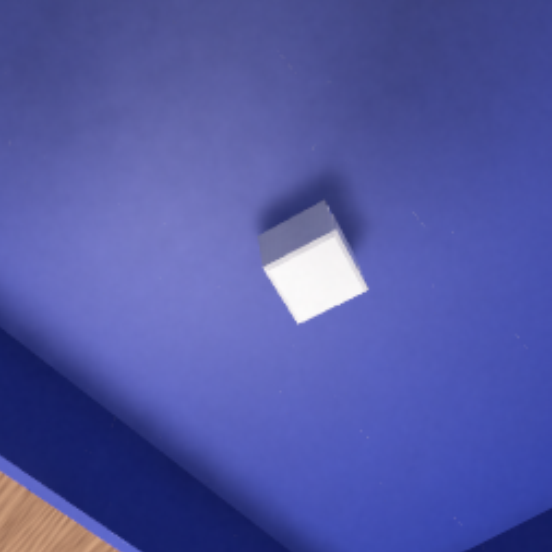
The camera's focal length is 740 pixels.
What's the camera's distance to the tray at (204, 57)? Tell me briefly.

It's about 18.2cm away.

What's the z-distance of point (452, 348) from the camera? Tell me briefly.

About 23.1cm.

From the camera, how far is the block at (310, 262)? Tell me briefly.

18.9cm.

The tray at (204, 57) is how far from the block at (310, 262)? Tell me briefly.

Around 5.5cm, point to point.

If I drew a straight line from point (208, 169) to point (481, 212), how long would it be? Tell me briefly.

They're about 7.3cm apart.

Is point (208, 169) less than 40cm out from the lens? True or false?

true

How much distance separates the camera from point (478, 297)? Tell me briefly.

About 22.3cm from the camera.

